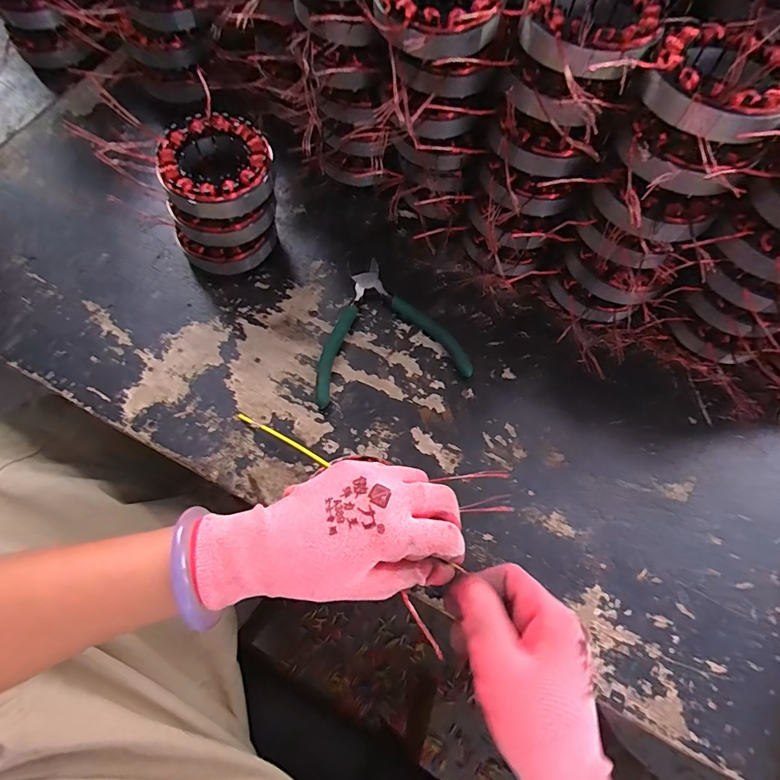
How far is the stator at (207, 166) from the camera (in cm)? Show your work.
Edges: (155, 164), (273, 164)
Physical span parallel to the image plane ≈ 9.6 cm
Apparent span = 273 - 155 = 118 px
Focal length ≈ 430 px
Depth = focal length * physical span / apparent span = 430 * 9.6 / 118 = 35.0 cm
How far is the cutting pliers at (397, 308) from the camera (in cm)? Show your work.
Edges: (316, 367), (473, 367)
Physical span parallel to the image plane ≈ 14.0 cm
Apparent span = 473 - 316 = 157 px
Depth = focal length * physical span / apparent span = 430 * 14.0 / 157 = 38.3 cm
